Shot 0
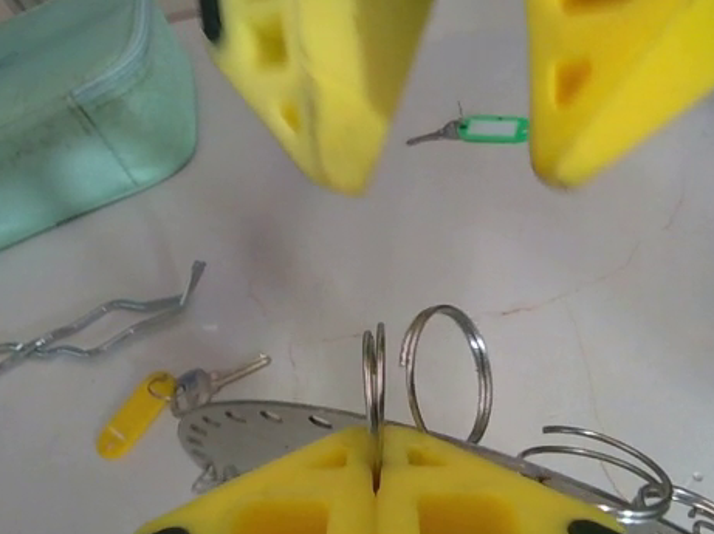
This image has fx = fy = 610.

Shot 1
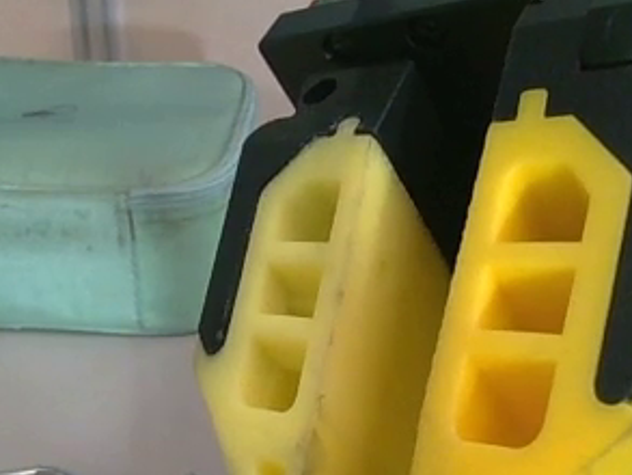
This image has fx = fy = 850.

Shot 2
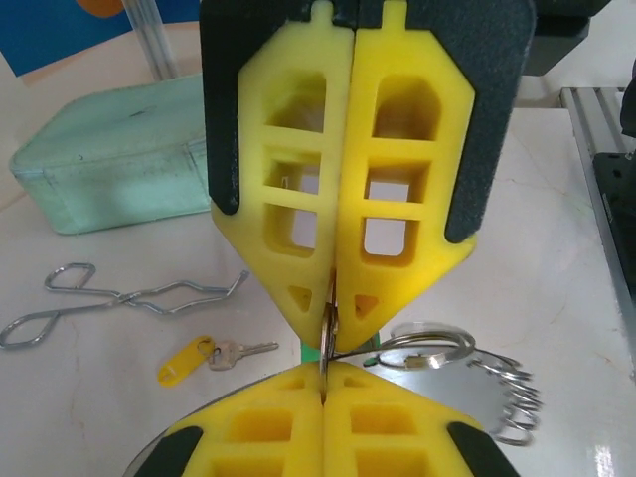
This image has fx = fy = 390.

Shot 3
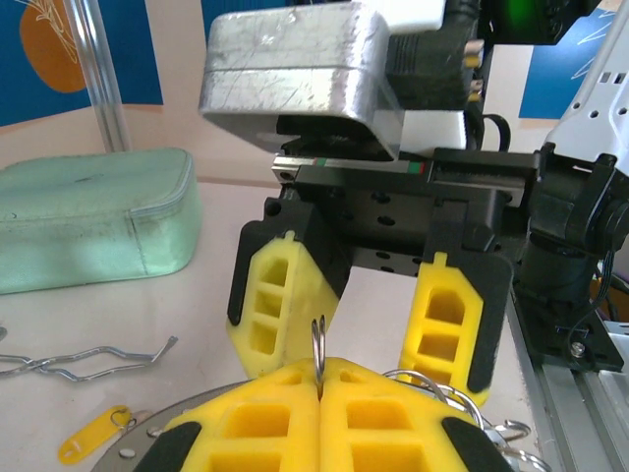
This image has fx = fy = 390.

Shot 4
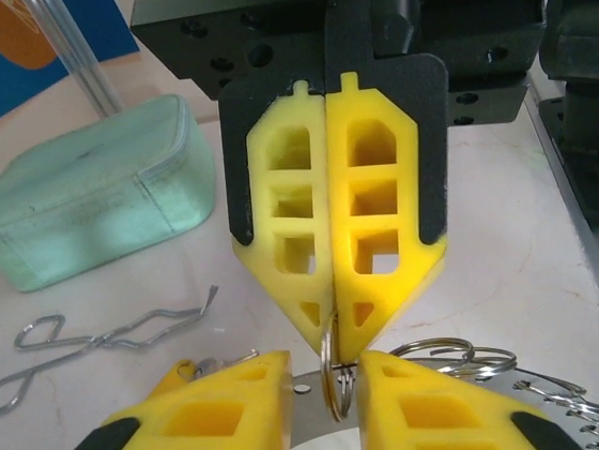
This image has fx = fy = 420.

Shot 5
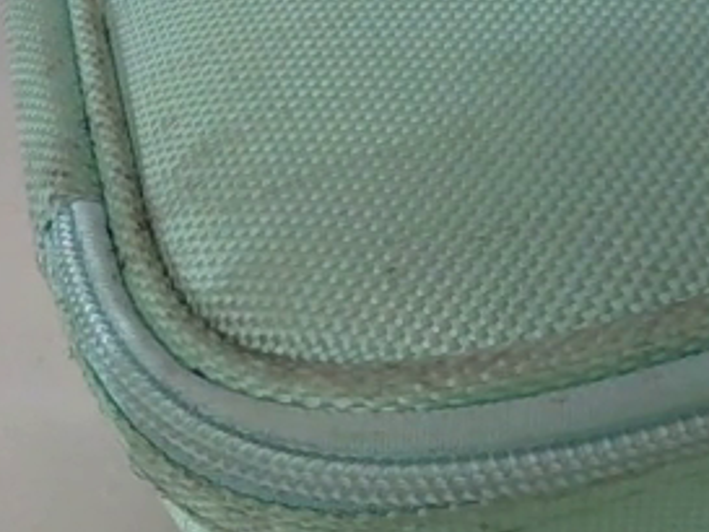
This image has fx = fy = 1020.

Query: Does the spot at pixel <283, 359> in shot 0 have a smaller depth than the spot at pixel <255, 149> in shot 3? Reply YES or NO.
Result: YES
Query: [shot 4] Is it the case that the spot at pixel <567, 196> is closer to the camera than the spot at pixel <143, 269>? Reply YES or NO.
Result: YES
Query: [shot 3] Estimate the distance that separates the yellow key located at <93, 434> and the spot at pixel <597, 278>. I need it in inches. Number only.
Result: 19.4
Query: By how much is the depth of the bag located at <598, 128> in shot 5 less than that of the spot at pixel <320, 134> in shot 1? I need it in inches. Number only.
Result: 0.9
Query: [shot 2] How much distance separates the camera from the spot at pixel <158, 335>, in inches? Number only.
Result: 12.8
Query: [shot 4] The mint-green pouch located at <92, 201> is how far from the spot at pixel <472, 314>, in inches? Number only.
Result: 14.9
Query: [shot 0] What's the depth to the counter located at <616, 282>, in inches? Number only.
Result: 11.0
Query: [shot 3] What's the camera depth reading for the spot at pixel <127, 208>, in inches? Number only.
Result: 16.3
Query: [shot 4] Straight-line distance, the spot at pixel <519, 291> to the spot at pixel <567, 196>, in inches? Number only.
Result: 4.5
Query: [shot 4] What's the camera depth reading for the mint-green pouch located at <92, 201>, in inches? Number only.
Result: 17.4
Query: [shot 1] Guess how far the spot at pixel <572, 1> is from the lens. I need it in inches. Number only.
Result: 4.3
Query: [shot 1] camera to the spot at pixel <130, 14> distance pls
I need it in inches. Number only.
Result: 34.4
